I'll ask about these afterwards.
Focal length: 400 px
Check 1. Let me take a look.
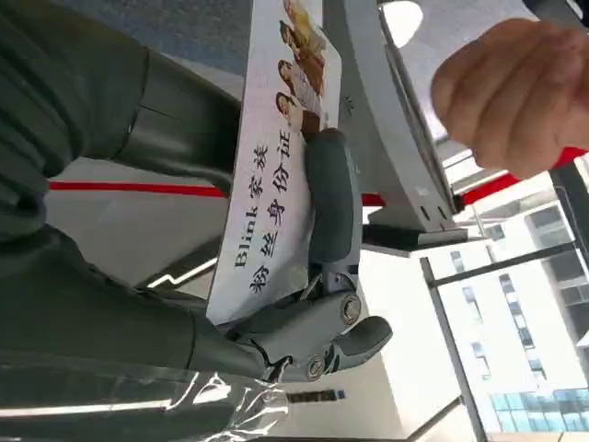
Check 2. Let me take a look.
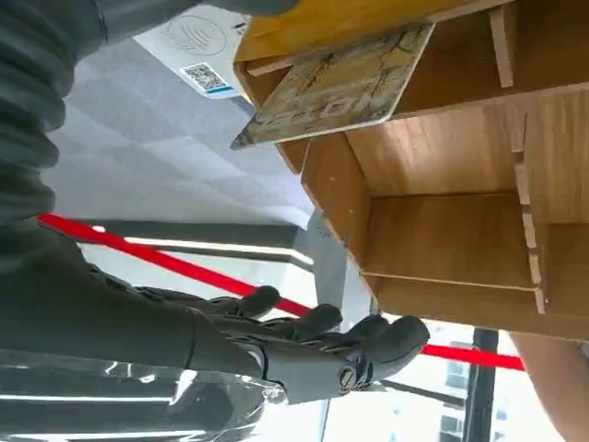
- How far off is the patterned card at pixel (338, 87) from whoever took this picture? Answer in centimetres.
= 12.0
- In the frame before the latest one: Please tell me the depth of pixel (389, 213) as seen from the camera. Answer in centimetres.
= 119.9
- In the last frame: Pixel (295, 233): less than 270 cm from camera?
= nope
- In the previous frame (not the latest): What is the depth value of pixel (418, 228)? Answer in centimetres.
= 112.1
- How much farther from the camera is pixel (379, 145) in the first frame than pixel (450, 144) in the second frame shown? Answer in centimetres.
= 102.0
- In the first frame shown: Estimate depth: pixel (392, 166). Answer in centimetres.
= 118.7
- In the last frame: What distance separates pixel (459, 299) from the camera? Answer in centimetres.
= 22.5
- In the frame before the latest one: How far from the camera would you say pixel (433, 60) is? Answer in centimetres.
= 237.2
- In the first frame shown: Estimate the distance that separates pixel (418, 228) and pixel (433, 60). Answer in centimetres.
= 167.6
